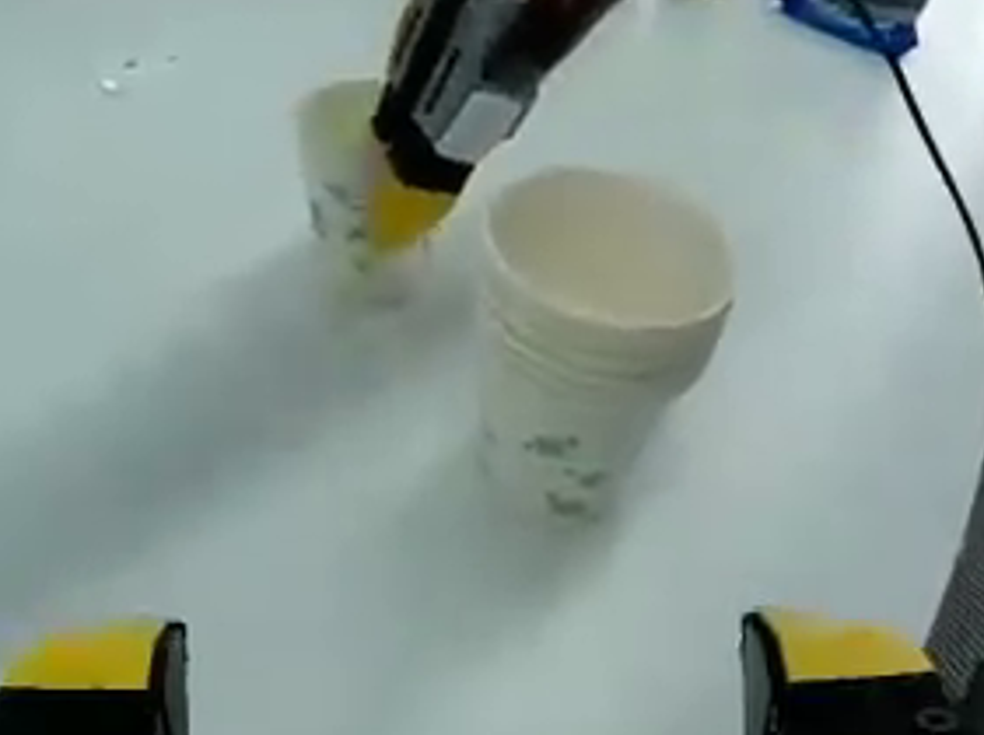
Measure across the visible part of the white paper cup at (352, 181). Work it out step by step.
Actual size ~ 10.2 cm
Endpoints: (330, 84), (380, 302)
Apparent size = sqrt((380 - 330)**2 + (302 - 84)**2) = 224 px
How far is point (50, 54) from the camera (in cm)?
54.6
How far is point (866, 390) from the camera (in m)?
0.319
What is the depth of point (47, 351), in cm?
29.7
